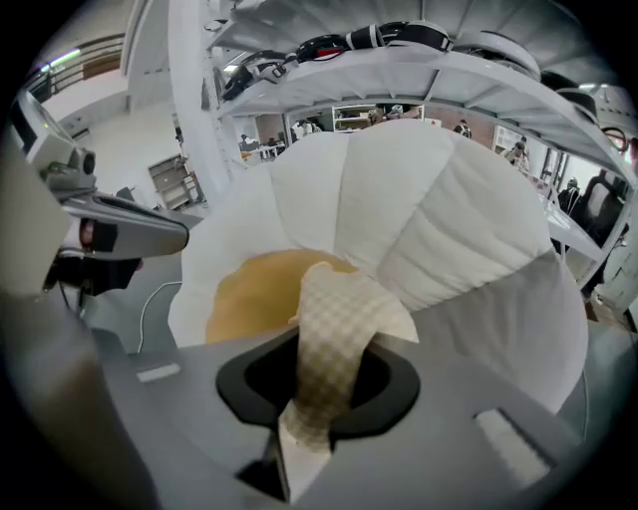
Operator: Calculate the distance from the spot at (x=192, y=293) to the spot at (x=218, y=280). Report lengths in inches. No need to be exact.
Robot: ~3 inches
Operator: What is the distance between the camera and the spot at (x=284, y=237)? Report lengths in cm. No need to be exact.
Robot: ~41 centimetres
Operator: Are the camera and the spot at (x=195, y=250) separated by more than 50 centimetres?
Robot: no
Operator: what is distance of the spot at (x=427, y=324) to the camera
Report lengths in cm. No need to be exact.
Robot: ~20 centimetres
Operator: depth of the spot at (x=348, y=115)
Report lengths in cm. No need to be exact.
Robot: ~383 centimetres
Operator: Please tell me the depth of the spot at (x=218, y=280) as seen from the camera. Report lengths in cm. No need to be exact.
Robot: ~31 centimetres
